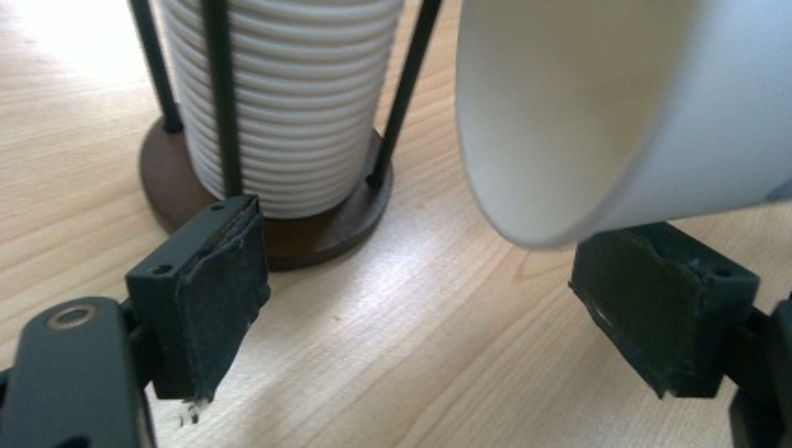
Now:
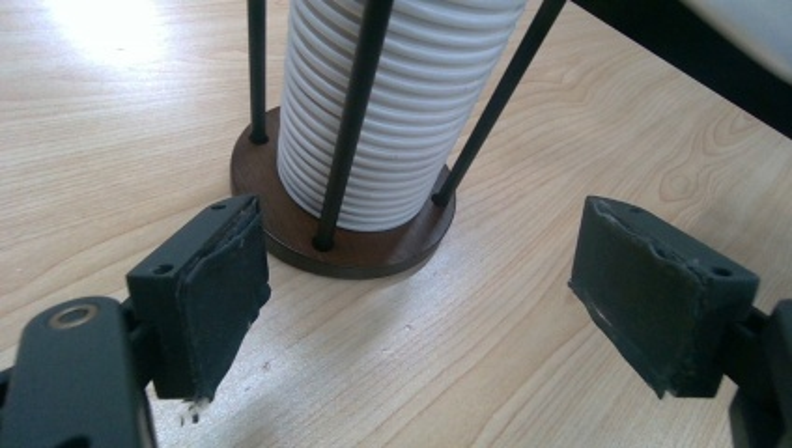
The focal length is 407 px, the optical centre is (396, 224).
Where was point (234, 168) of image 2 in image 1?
[144, 162]
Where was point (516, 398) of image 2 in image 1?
[453, 388]
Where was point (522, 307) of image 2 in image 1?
[464, 289]
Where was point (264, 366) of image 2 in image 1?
hidden
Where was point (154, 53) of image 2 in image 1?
[67, 44]
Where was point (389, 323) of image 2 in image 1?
[314, 316]
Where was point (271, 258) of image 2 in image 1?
hidden
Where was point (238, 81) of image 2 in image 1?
hidden
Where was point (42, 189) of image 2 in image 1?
out of view
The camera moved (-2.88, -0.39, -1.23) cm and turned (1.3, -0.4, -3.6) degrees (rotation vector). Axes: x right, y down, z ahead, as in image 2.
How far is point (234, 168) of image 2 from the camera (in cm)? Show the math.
Match in image 1: (144, 162)
Lens distortion: small
Corrected for the turn = (144, 162) rotated by (-1.3, 0.4, 3.6) degrees = (153, 156)
Parallax in x = 153 - 234 = -81 px
Pixels from centre = 153 - 396 = -243 px
Depth = (focal length × move right - pixels from centre × move ahead) / parallax = (407 × (-2.88) - (-243) × (-1.23)) / (-81) = (-1172.16 - 298.89) / (-81) = -1471.05 / (-81) = 18.2 cm
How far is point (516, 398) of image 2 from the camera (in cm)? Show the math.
Match in image 1: (453, 388)
Lens distortion: small
Corrected for the turn = (453, 388) rotated by (-1.3, 0.4, 3.6) degrees = (446, 402)
Parallax in x = 446 - 516 = -70 px
Pixels from centre = 446 - 396 = 50 px
Depth = (focal length × move right - pixels from centre × move ahead) / parallax = (407 × (-2.88) - 50 × (-1.23)) / (-70) = (-1172.16 - (-61.5)) / (-70) = -1110.66 / (-70) = 15.9 cm
